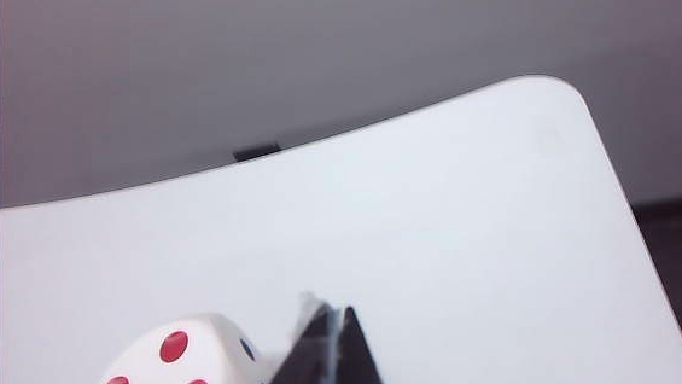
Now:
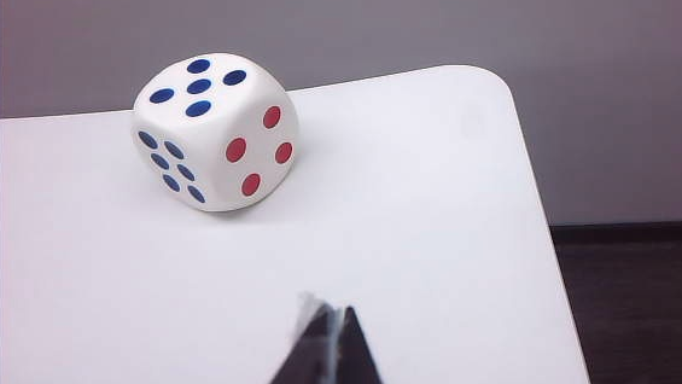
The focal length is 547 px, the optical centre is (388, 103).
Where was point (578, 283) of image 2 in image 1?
out of view
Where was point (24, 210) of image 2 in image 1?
[145, 282]
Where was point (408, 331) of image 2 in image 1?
[517, 372]
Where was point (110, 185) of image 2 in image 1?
[216, 248]
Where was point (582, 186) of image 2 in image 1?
[676, 162]
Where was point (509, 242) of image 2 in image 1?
[606, 266]
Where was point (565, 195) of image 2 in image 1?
[659, 172]
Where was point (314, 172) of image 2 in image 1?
[399, 212]
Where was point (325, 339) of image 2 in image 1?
on the gripper
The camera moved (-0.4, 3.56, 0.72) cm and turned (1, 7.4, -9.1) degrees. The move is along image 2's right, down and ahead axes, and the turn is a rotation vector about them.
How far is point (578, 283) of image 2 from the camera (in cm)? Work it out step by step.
In image 1: out of view, so can't triangulate
Estimated depth ≈ 111.7 cm
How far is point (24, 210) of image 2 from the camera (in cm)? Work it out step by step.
In image 1: (145, 282)
Lens distortion: small
Corrected for the turn = (145, 282) rotated by (-1, -7.4, 9.1) degrees = (24, 256)
Shift in y = 256 - 210 = 46 px
Pixels from centre = 256 - 103 = 153 px
Depth = (focal length · move down - pixels from centre · move ahead) / shift = (547 · 3.56 - 153 · 0.72) / 46 = (1947.32 - 110.16) / 46 = 1837.16 / 46 = 39.9 cm
